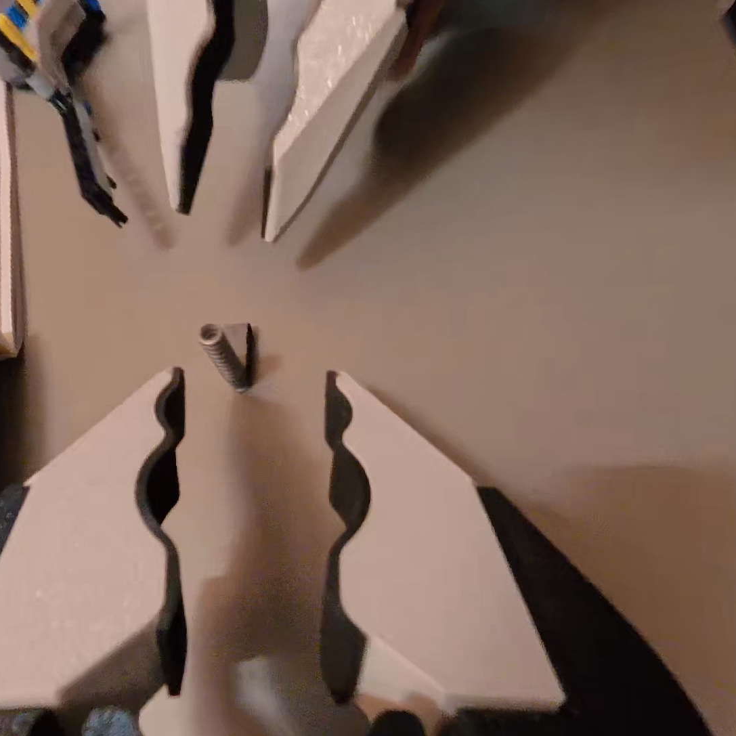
Query: Quick one: the surface at x=57, y=560 or the surface at x=248, y=351, which is farther out from the camera?
Result: The surface at x=248, y=351
Query: How much is the distance from the surface at x=617, y=588 to the surface at x=57, y=560? (in m)
Result: 0.133 metres
Query: 0.56 metres — is the surface at x=423, y=74 closer than that to the camera? True or false?
Result: True
Query: depth check: the surface at x=13, y=149 vs the surface at x=617, y=588, which is farther
Result: The surface at x=13, y=149
Query: What's the z-distance of the surface at x=710, y=525 from the camera? (in m)
Result: 0.152 metres
Query: distance camera the surface at x=684, y=437
(in m)
Result: 0.162 metres
